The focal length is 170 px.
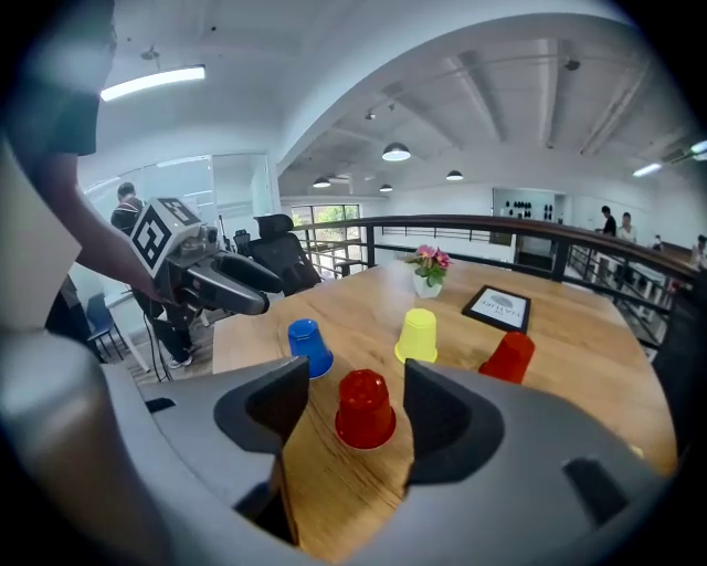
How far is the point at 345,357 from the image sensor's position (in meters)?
0.278

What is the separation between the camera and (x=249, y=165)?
2404mm

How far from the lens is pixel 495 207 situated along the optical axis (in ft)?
14.307

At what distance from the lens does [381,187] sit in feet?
19.400

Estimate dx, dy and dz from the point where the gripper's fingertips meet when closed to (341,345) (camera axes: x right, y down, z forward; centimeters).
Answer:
(-2.4, 7.3, 20.1)

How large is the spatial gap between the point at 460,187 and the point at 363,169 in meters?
3.310

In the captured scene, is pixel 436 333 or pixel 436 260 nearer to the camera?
pixel 436 333

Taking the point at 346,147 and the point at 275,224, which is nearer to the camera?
the point at 275,224

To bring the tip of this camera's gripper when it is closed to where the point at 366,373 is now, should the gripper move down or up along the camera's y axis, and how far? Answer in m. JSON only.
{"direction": "down", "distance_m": 0.044}

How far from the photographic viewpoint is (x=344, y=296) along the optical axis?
1.638 feet

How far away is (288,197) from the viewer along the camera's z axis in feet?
15.536

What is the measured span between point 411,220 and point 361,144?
441.8 cm

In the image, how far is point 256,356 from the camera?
28.0cm

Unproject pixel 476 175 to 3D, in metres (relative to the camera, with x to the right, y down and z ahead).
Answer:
(3.640, -3.206, 3.986)

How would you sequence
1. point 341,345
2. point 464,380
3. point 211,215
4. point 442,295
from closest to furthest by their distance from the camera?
1. point 464,380
2. point 341,345
3. point 442,295
4. point 211,215

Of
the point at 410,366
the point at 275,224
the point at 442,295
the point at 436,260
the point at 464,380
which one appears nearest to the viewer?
the point at 464,380

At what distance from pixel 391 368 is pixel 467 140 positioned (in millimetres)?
5843

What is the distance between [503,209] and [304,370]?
6786 mm

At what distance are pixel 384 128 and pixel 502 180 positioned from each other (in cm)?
372.0

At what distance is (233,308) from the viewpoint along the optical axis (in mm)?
158

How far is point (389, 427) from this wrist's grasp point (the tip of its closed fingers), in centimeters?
12.8

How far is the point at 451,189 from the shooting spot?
15.650 ft

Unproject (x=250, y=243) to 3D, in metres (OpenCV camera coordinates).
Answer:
(-0.712, -0.239, 0.983)

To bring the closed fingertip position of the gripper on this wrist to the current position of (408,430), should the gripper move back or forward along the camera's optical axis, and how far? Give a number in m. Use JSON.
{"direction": "forward", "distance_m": 0.047}

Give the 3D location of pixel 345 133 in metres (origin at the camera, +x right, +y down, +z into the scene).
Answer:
(-0.306, -3.552, 3.279)

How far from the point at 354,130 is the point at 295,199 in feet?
9.040

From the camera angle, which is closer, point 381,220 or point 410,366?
point 410,366
